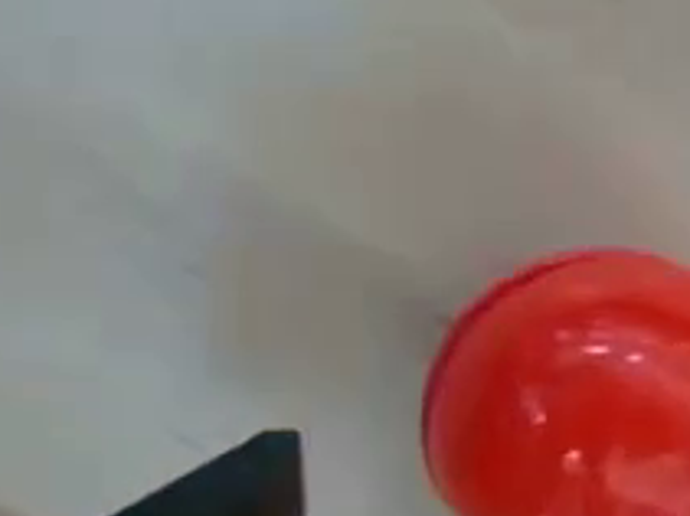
the spot at (103, 240) distance to camera: 19cm.
distance from the spot at (233, 351) to the spot at (475, 383): 5cm.
nearer item, the spot at (636, 393) vs the spot at (295, 387): The spot at (636, 393).
depth reading for the spot at (233, 351): 19cm.
the spot at (593, 491) range from camera: 14cm.
farther object (the spot at (142, 435) | the spot at (475, 383)): The spot at (142, 435).
range the spot at (103, 240) to the spot at (295, 387): 4cm.
